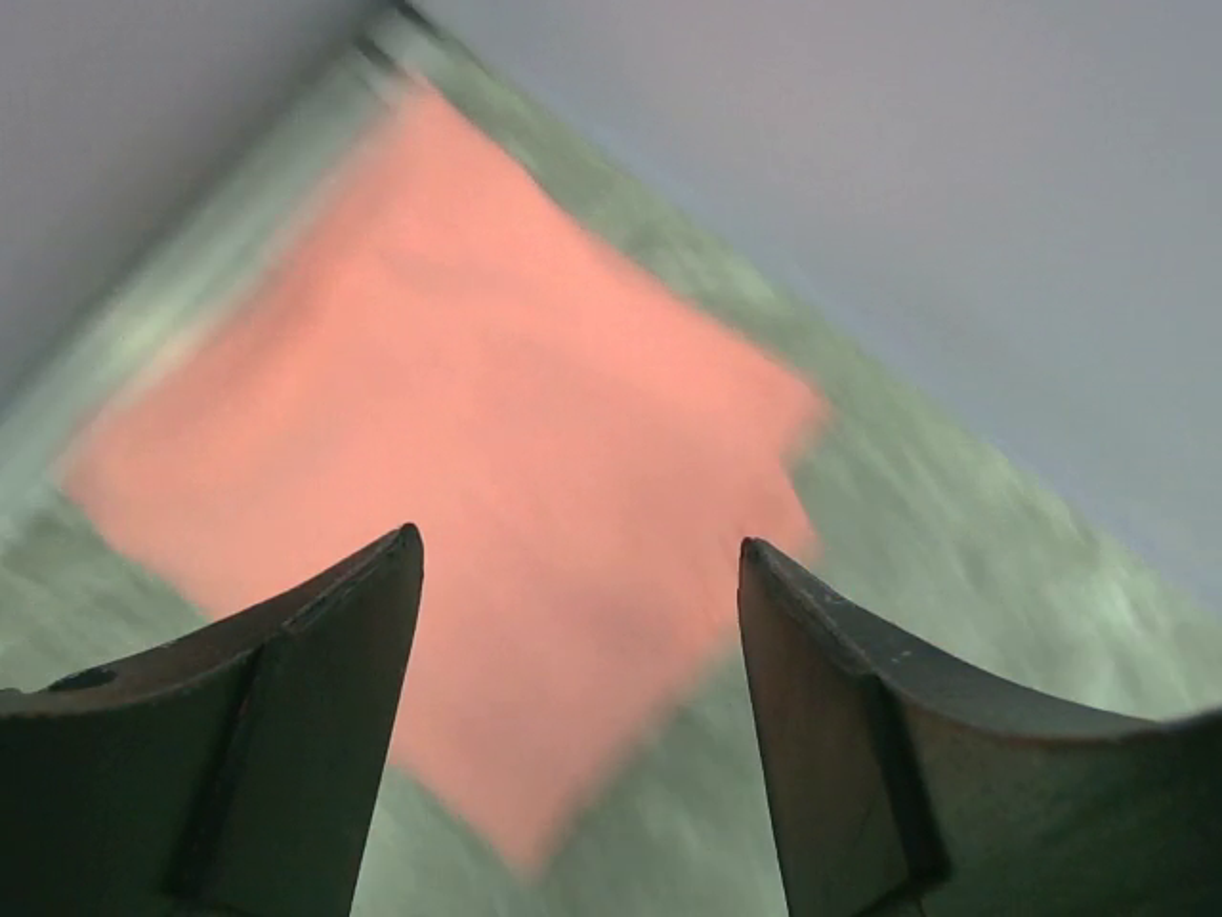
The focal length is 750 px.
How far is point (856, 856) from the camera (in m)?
0.08
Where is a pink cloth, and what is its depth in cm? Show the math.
Location: (455, 367)
Opposite edges: (253, 300), (706, 662)
Apparent span = √((706 − 253)² + (662 − 300)²) = 580 px
Physical span ≈ 25.2 cm
Distance = focal length × physical span ÷ apparent span = 750 × 25.2 ÷ 580 = 32.6 cm
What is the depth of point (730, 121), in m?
0.30
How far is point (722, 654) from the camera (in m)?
0.33
